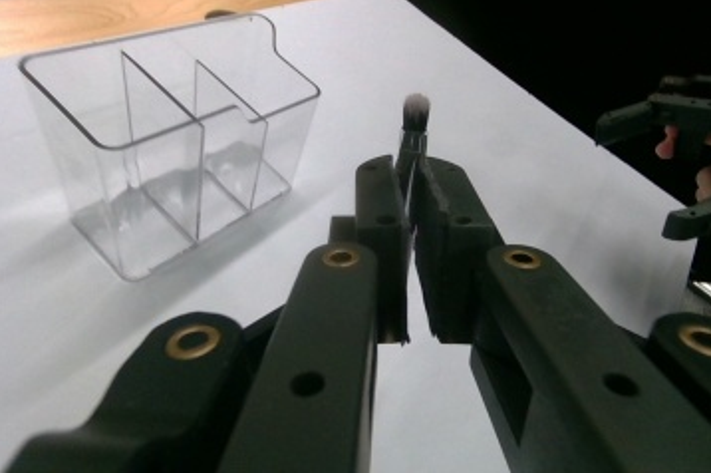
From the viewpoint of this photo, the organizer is 20.0 centimetres away.
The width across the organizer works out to 14.0 centimetres.
